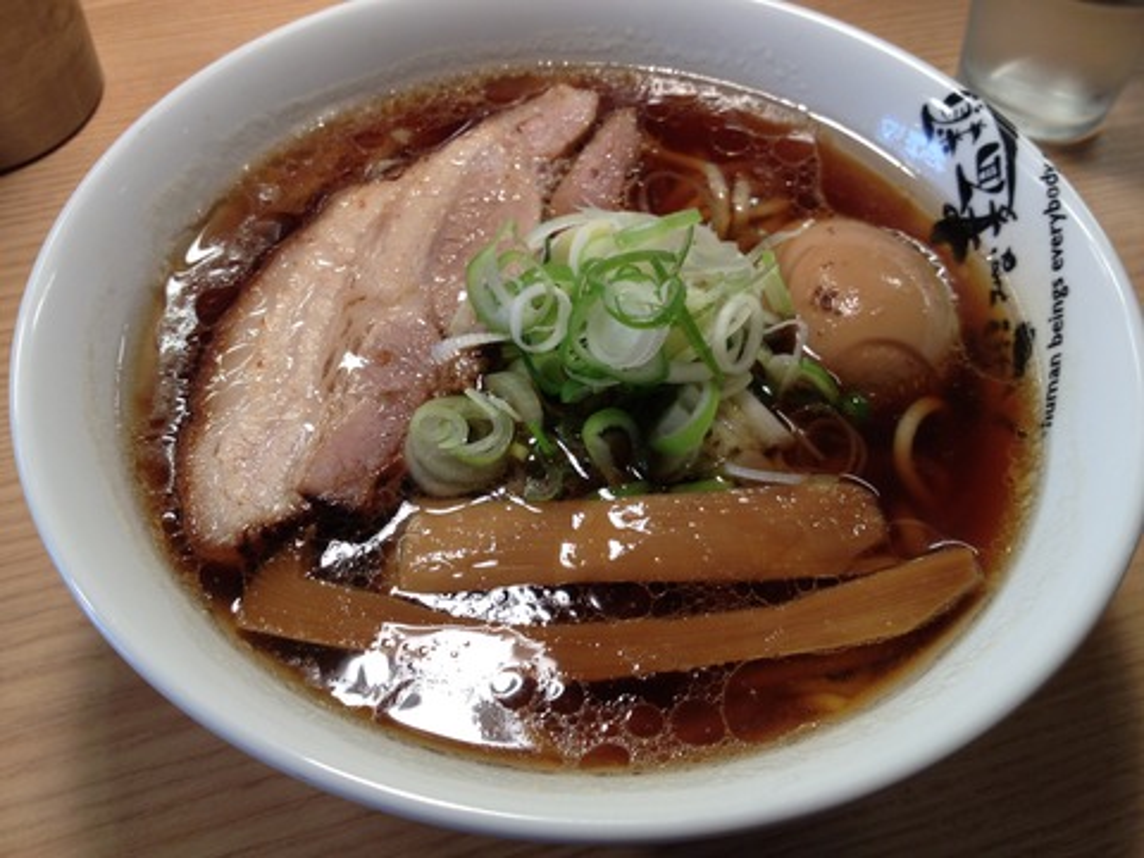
[request] How far away does the surface at column 675, row 701 sit from the point where this was shot?
A: 98.1cm B: 15.6cm C: 53.1cm D: 28.8cm
[reply] D
[request] Say the depth of the chopped green onion at column 458, row 444.
A: 54.0cm B: 17.0cm C: 96.1cm D: 30.3cm
[reply] D
[request] How far does the surface at column 899, row 420 lie from the point of view of this shot?
A: 60.9cm B: 113.0cm C: 32.8cm D: 17.6cm
[reply] C
[request] From where this photo was taken, how far away is the chashu pork slice at column 353, row 330?
A: 32.4cm B: 9.6cm C: 5.2cm D: 17.6cm
[reply] A
